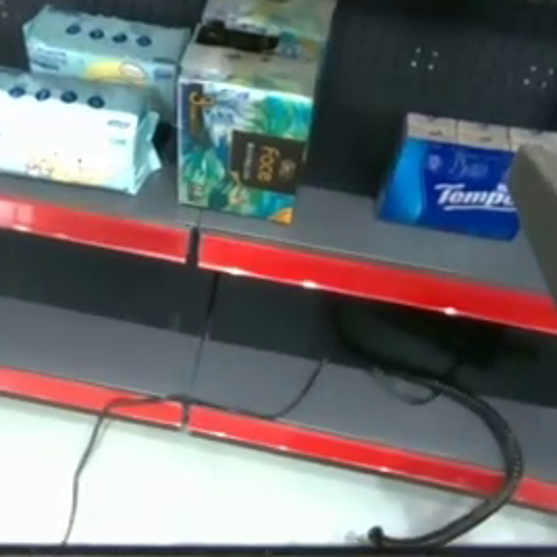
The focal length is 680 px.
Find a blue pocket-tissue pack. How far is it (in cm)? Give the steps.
Position in the image: (63, 129)
Edges: (51, 180), (67, 78)
Span in the image = √((67 - 51)² + (180 - 78)²) = 103 px
True span ≈ 11.5 cm
Depth = focal length · true span / span in the image = 680 · 11.5 / 103 = 75.9 cm
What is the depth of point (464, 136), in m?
0.678
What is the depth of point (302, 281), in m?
0.749
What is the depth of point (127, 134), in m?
0.717
